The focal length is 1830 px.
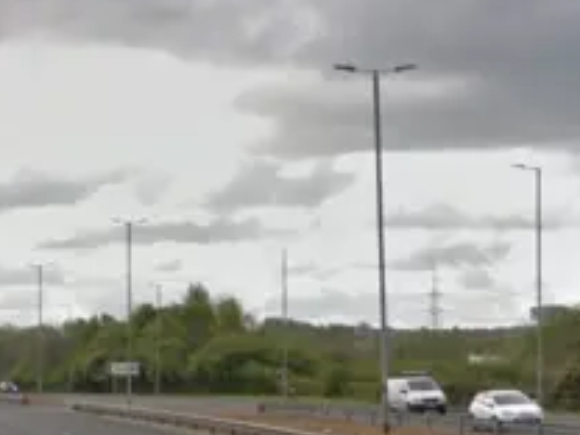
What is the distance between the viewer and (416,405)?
7746cm

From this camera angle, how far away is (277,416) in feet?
236

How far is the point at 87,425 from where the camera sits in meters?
77.3

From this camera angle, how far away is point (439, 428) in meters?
56.6

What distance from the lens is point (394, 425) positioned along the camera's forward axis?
58132 millimetres

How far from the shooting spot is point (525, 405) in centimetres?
6125

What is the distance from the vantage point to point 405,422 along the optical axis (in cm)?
5980
